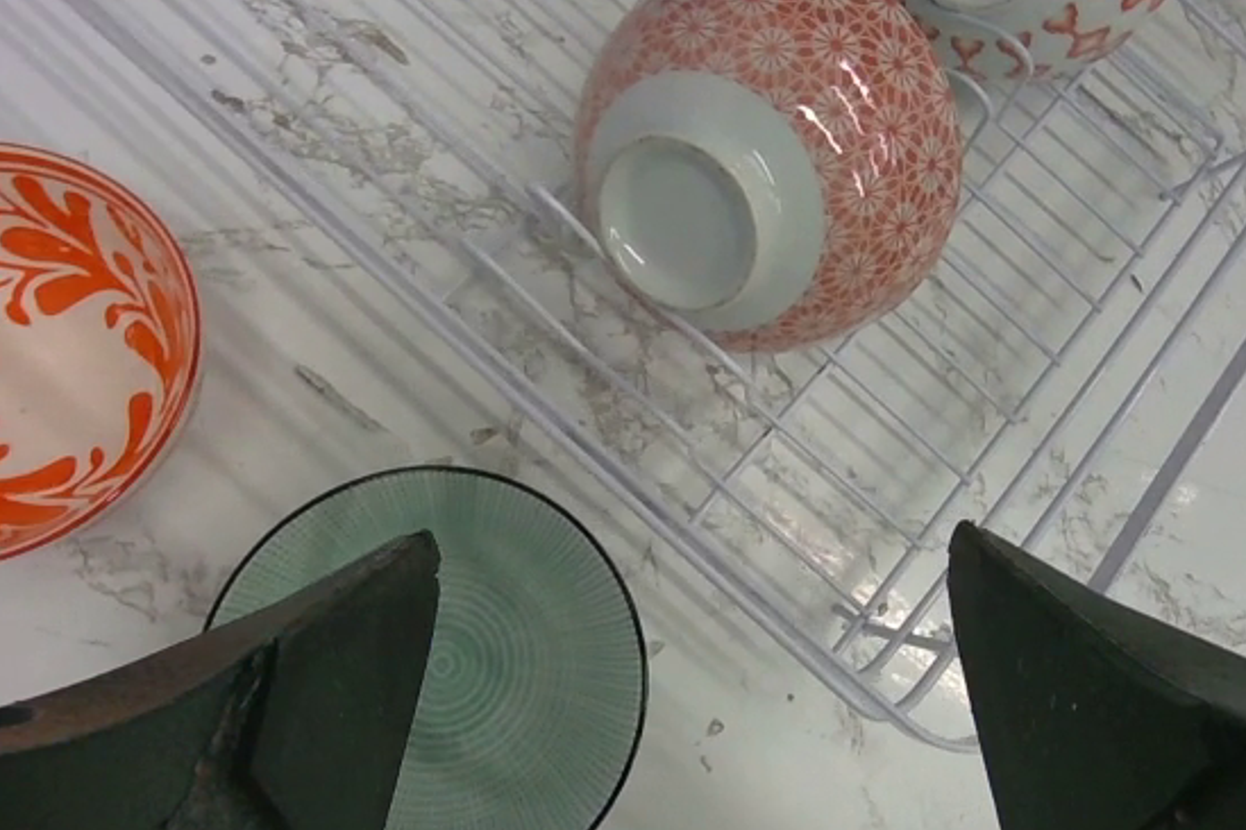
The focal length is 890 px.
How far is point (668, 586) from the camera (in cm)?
30.0
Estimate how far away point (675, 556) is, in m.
0.303
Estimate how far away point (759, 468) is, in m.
0.315
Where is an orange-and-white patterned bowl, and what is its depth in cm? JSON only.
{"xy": [770, 132], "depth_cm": 20.8}
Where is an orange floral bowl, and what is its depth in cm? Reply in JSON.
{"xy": [80, 300], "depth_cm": 26.9}
